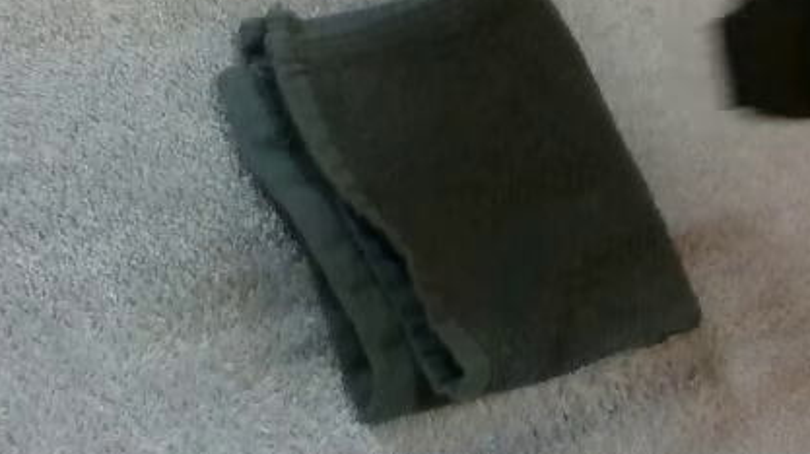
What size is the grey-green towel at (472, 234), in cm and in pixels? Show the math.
Actual span ≈ 13.4 cm
Endpoints: (370, 8), (538, 379)
Apparent span = √((538 - 370)² + (379 - 8)²) = 407 px
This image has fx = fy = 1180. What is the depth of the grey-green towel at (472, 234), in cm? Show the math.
Depth = focal length × actual span / apparent span = 1180 × 13.4 / 407 = 38.9 cm
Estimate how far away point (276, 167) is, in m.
0.354
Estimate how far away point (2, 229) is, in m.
0.307
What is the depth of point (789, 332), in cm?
46.0
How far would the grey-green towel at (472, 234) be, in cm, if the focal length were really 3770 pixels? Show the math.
Depth = focal length × actual span / apparent span = 3770 × 13.4 / 407 = 124.1 cm
